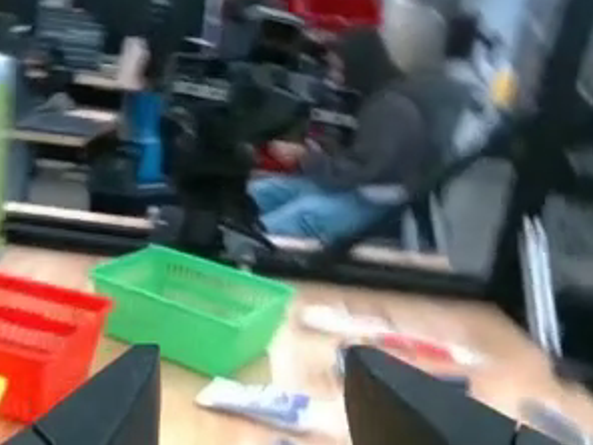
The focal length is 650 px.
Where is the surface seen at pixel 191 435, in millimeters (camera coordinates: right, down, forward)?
(-70, 142, 418)

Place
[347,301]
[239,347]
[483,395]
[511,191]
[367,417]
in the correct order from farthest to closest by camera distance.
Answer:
[511,191] → [347,301] → [483,395] → [239,347] → [367,417]

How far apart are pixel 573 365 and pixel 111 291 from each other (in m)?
0.431

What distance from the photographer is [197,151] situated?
27.97 inches

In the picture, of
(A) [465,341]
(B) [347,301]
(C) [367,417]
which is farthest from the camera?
(B) [347,301]

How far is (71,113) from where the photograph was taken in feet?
7.391

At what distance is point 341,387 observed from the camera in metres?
0.521

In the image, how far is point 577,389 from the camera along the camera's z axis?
602 mm

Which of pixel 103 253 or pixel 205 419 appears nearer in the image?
pixel 205 419

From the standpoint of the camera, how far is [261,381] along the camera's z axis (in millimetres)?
507

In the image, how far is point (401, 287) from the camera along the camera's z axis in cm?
78.8

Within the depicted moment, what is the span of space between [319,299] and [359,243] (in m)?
0.109

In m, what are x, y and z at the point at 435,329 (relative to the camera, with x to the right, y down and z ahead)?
(0.138, 0.110, 0.682)

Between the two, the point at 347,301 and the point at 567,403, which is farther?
the point at 347,301

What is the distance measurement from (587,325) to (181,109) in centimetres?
55.9

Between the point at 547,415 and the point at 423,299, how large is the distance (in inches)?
9.81

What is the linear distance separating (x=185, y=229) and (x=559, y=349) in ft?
1.370

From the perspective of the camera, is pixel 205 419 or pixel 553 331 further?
pixel 553 331

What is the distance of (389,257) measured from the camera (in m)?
0.839

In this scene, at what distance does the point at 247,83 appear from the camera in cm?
57.2

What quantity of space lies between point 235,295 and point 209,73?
0.664 feet

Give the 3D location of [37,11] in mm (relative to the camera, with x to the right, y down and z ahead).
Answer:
(-1532, -1252, 3717)

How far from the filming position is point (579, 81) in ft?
2.442
